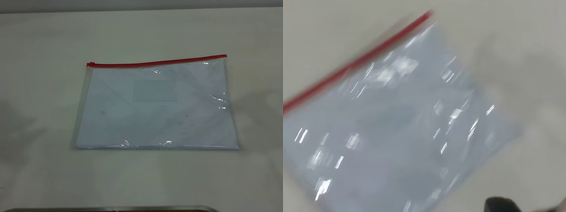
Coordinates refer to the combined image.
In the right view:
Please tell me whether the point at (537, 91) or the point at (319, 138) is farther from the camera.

point at (537, 91)

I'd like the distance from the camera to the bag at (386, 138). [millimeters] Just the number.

605

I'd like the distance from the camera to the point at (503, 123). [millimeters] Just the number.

689

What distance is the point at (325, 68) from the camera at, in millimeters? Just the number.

612

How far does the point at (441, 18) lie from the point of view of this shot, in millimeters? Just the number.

724

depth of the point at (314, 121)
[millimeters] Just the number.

575

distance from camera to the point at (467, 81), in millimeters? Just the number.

695

